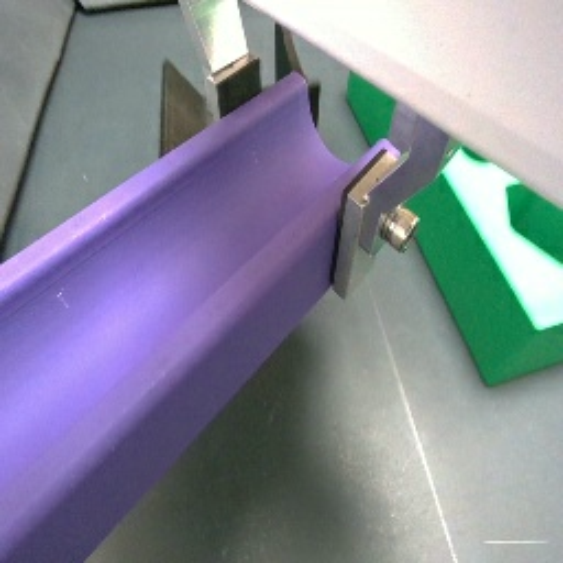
**Question:** Tell me the distance between the point at column 509, row 243 and the point at column 410, row 405. Use centimeters.
**Answer:** approximately 8.3 cm

**Question:** Tell me the distance between the point at column 289, row 432 and the point at column 23, row 199. Use centimeters.
**Answer:** approximately 25.1 cm

**Question:** Tell me the distance between the point at column 482, row 330 and the point at column 297, row 335. Use centimeters.
**Answer:** approximately 10.4 cm

**Question:** Depth of the point at column 480, row 245 from the viewer? Use centimeters.
**Answer:** approximately 18.3 cm

**Question:** Given 20 cm, is the point at column 23, row 199 nearer the camera than that? (Y/N)
**Answer:** N

**Question:** Compute the depth of the point at column 410, row 405 in camera coordinates. Use centimeters.
**Answer:** approximately 19.0 cm

**Question:** What's the distance from my viewpoint to the point at column 482, row 330? Use centimeters.
**Answer:** approximately 19.0 cm

**Question:** How far back from the lens is the point at column 289, row 432? Use centimeters.
**Answer:** approximately 18.5 cm

